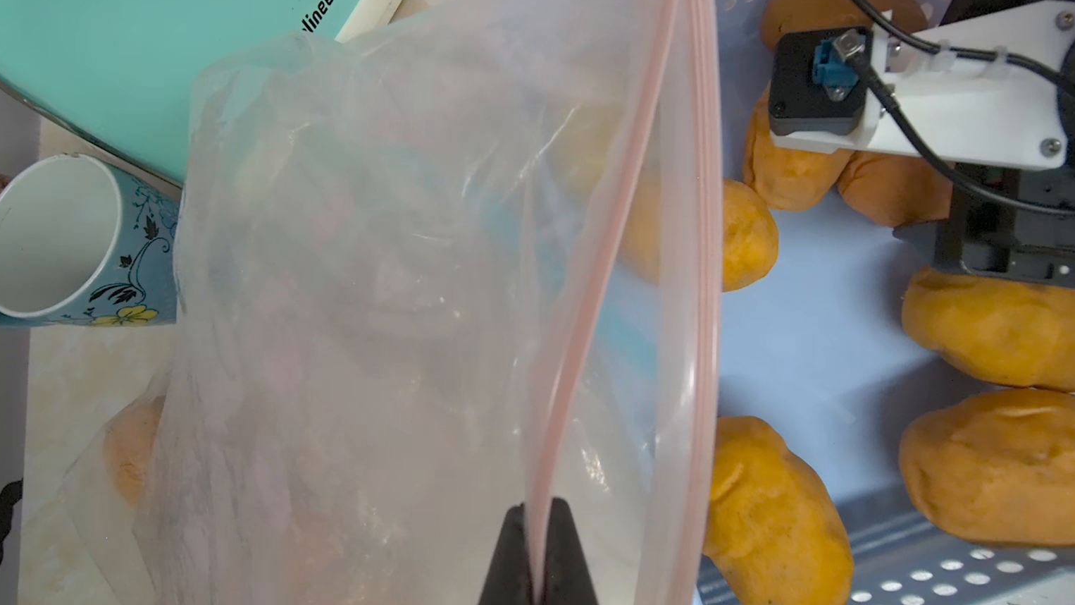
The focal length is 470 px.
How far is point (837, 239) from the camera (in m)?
0.29
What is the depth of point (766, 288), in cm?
28.4
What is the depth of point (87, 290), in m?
0.23
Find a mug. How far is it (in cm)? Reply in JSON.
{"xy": [81, 225], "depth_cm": 25.9}
